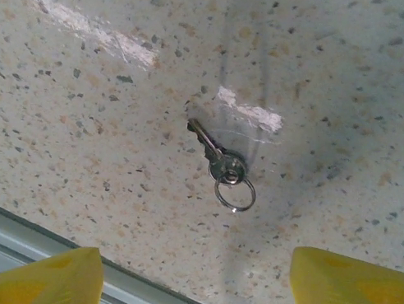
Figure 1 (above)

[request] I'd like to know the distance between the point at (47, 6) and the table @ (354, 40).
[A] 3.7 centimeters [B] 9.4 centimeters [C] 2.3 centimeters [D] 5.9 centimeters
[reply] B
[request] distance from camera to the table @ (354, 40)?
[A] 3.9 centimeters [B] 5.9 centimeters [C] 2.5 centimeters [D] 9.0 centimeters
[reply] D
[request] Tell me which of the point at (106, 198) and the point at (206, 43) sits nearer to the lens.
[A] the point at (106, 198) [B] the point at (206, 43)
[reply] B
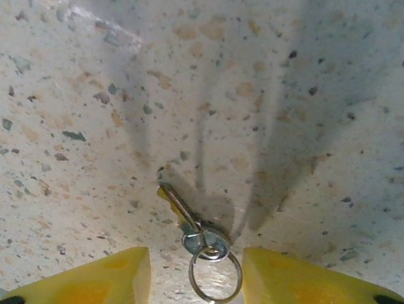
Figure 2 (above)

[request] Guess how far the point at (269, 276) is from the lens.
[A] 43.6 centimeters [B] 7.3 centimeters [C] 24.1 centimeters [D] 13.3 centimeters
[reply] B
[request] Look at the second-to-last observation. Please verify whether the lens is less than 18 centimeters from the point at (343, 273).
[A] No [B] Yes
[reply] B
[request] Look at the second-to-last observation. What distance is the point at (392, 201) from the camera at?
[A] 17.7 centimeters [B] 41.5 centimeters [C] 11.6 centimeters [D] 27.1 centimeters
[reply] C
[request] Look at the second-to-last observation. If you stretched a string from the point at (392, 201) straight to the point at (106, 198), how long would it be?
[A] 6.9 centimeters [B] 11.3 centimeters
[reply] B
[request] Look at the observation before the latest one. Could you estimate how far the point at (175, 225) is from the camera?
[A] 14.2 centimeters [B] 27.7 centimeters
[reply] A
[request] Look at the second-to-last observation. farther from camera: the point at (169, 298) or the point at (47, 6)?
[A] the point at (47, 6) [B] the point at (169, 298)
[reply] B
